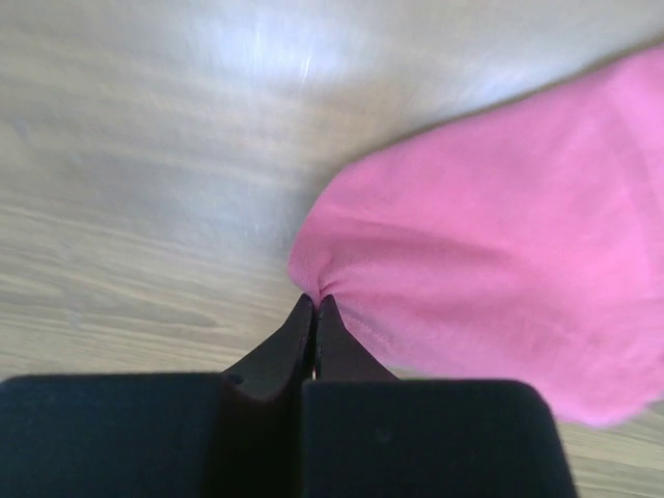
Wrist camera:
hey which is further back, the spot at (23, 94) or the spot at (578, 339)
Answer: Out of the spot at (23, 94) and the spot at (578, 339), the one further from the camera is the spot at (578, 339).
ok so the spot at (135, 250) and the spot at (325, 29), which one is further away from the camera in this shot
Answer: Comparing the spot at (135, 250) with the spot at (325, 29), the object at greater depth is the spot at (135, 250).
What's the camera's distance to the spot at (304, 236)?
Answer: The camera is separated from the spot at (304, 236) by 0.193 meters.
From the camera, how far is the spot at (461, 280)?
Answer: From where the picture was taken, the spot at (461, 280) is about 0.199 meters away.
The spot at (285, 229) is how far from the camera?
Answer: The spot at (285, 229) appears at a camera distance of 0.201 meters.
